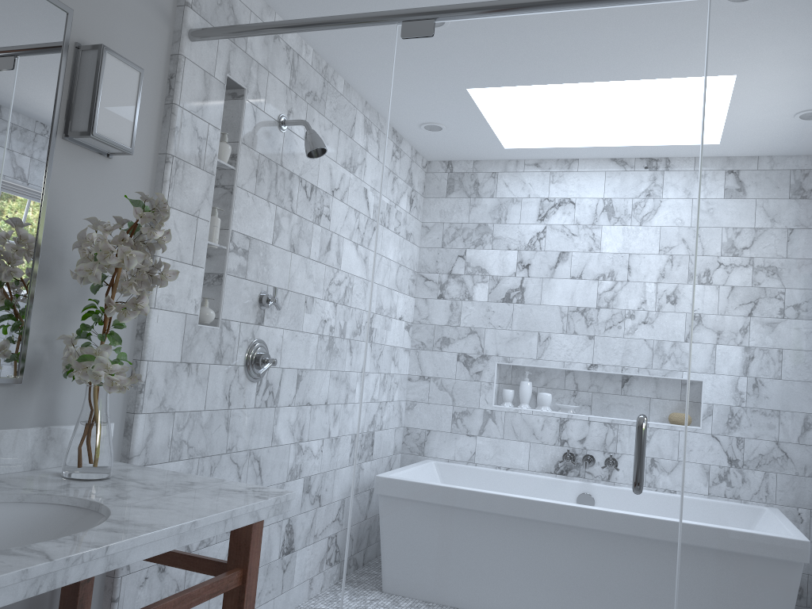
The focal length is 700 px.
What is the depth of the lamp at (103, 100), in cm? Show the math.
Edges: (110, 49), (96, 152)
Physical size ≈ 28.8 cm
Size in pixels = √((110 - 96)² + (152 - 49)²) = 104 px
Distance from the camera = focal length · physical size / size in pixels = 700 · 28.8 / 104 = 193.8 cm
